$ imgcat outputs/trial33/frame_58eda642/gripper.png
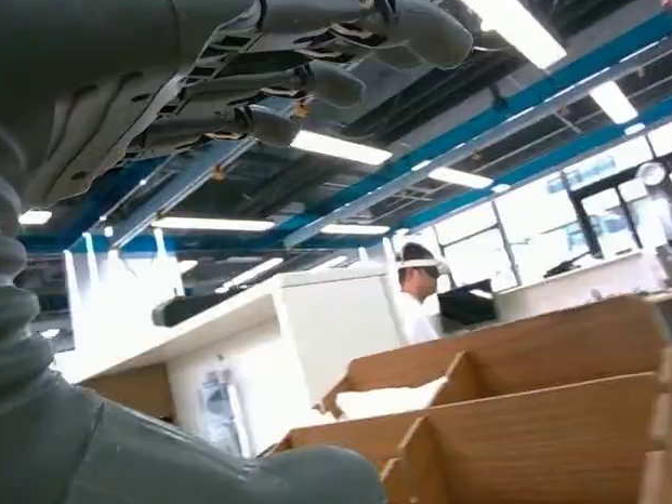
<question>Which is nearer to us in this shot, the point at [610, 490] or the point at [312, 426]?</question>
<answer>The point at [610, 490] is the nearer one.</answer>
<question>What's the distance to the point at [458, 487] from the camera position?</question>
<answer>Depth: 20.5 cm.</answer>
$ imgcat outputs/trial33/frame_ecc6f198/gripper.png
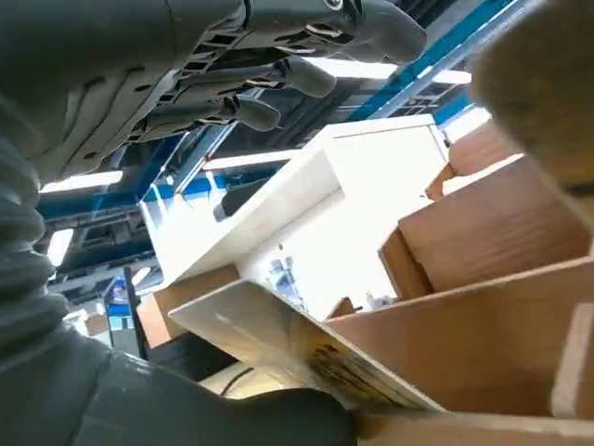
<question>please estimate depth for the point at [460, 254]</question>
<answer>16.0 cm from the camera.</answer>
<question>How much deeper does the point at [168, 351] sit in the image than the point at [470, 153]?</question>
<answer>69.0 cm more distance.</answer>
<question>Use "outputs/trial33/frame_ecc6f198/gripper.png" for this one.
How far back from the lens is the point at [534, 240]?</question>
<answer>I'd say 13.5 cm.</answer>
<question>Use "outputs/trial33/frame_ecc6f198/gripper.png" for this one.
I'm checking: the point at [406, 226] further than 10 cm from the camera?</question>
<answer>Yes.</answer>
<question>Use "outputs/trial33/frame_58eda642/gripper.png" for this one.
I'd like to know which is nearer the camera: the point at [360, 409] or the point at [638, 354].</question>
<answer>Should be the point at [638, 354].</answer>
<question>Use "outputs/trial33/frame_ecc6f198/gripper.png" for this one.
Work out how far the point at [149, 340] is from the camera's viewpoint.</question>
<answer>It's about 99.2 cm away.</answer>
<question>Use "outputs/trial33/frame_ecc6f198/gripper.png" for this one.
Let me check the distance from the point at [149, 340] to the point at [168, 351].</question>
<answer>approx 12.5 cm</answer>
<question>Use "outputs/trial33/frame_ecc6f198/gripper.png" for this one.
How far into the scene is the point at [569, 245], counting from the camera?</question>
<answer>Roughly 12.6 cm.</answer>
